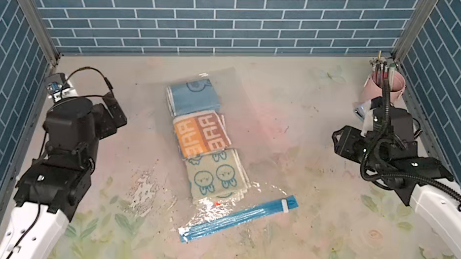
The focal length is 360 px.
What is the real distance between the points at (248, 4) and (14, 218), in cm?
85.3
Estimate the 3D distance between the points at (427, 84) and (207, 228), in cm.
80.7
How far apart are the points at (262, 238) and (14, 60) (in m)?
0.83
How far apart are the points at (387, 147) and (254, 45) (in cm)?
67.1
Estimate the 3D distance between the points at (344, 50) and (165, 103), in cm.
65.8
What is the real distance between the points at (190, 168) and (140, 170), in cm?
13.3
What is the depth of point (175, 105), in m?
1.08
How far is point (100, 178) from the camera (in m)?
0.95
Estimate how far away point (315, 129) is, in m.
1.07
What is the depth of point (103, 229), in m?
0.87
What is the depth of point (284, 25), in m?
1.19
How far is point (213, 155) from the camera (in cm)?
96.0
